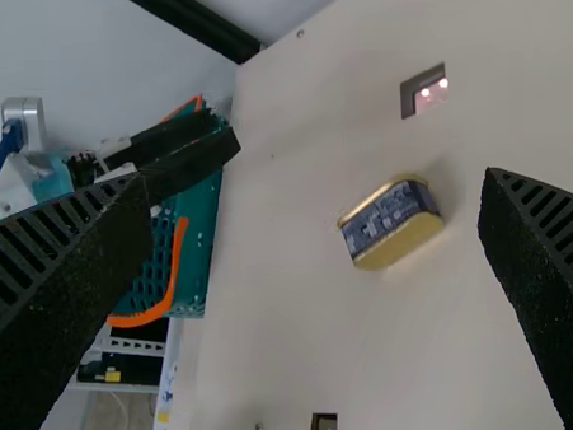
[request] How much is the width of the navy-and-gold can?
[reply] 2.7 in.
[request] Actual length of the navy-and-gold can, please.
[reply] 3.8 in.
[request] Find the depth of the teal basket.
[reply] 30.2 in.
